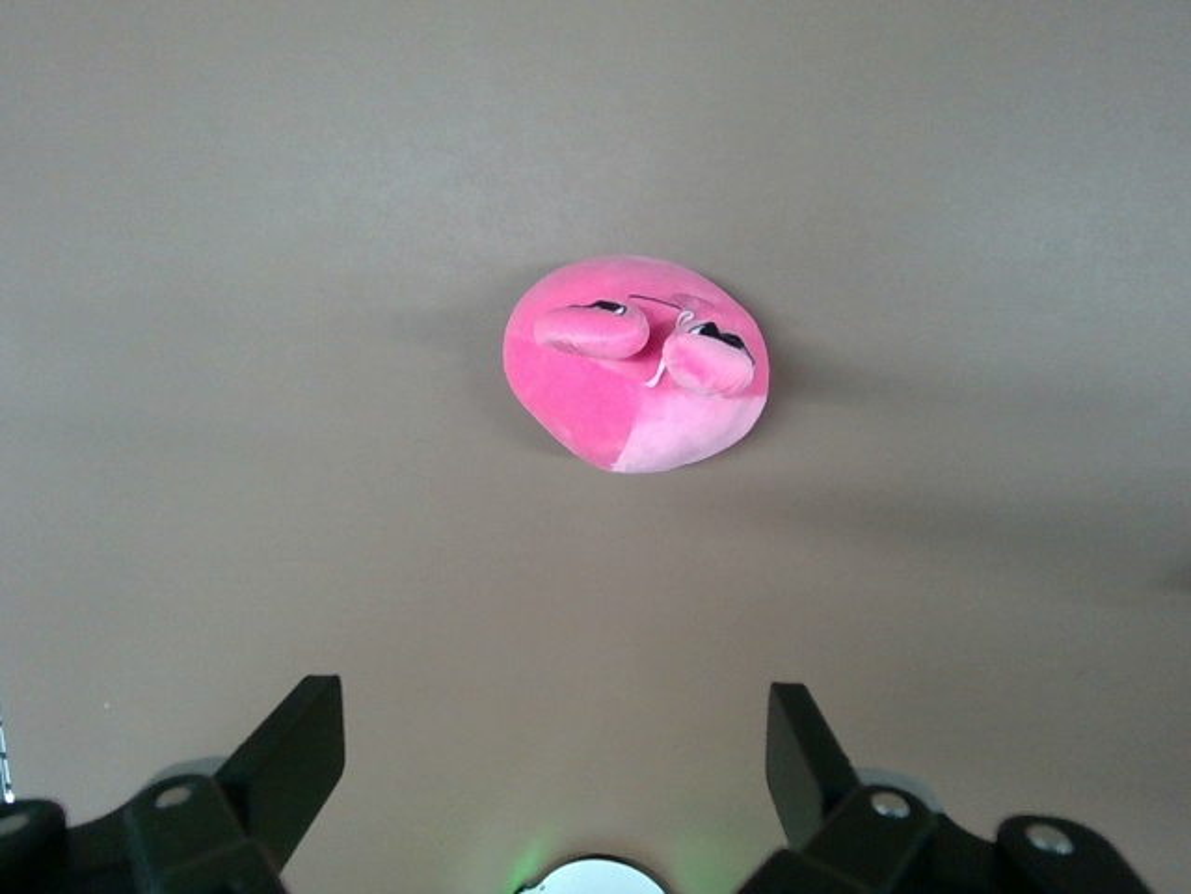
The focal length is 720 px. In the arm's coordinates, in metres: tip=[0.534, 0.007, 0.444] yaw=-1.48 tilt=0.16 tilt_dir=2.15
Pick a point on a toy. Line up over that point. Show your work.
Toy: pixel (635, 358)
Going straight down, the gripper lands at: (655, 467)
Offset right in the picture ≈ -0.007 m
Offset up in the picture ≈ 0.074 m
Picture right, in the arm's axes = (cos(yaw), sin(yaw)) = (cos(-1.48), sin(-1.48)) = (0.091, -0.996)
Picture up, in the arm's axes = (-sin(yaw), cos(yaw)) = (0.996, 0.091)
Move = offset right * picture right + offset up * picture up = -0.007 * (0.091, -0.996) + 0.074 * (0.996, 0.091) = (0.073, 0.014) m
Goal = tip + move = (0.534, 0.007) + (0.073, 0.014) = (0.607, 0.021) m
Length of the move = sqrt(0.073^2 + 0.014^2) = 0.074 m
Lined up already (within 0.02 m)? 0.074 >= 0.02, so no
